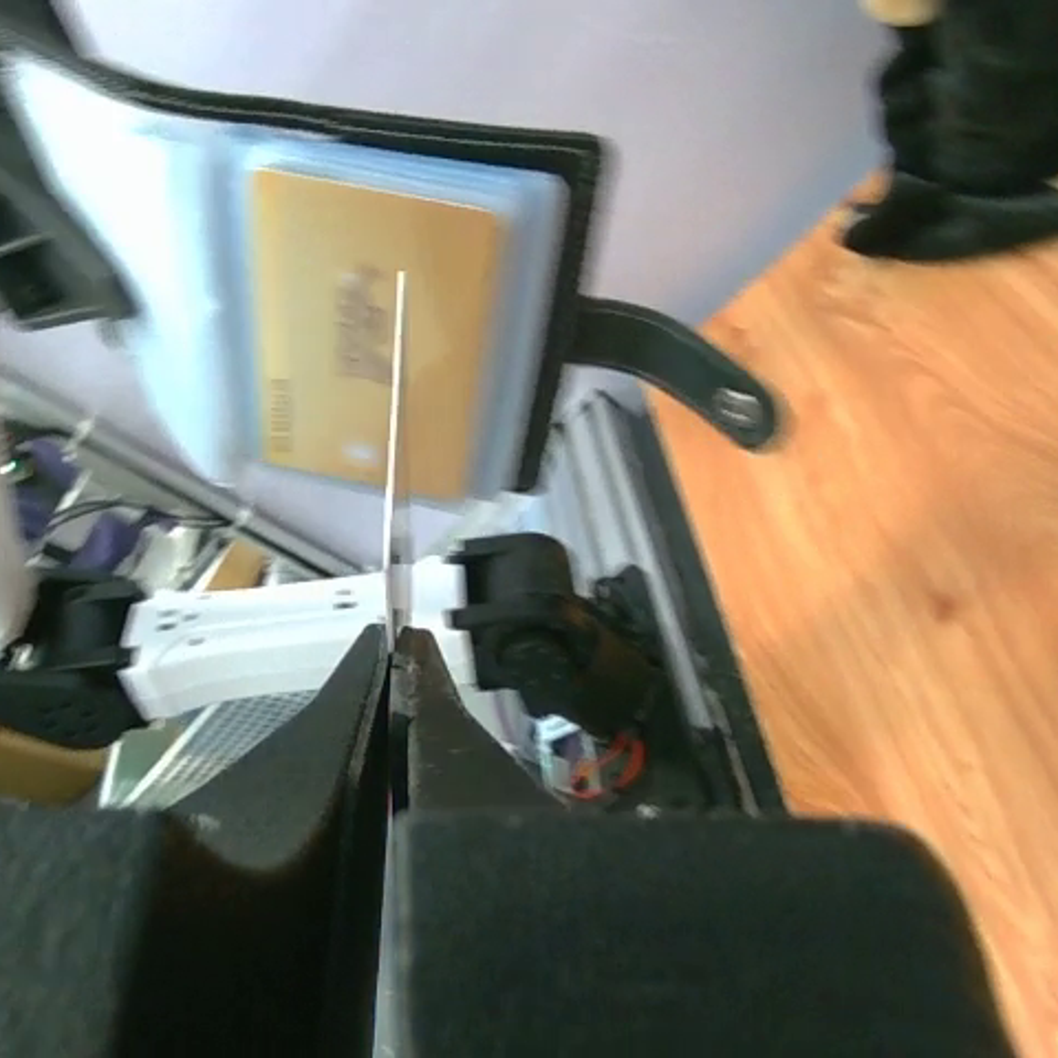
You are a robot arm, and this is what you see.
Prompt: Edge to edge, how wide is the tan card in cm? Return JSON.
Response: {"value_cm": 5.5}

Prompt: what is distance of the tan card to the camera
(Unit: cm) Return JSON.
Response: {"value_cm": 20.6}

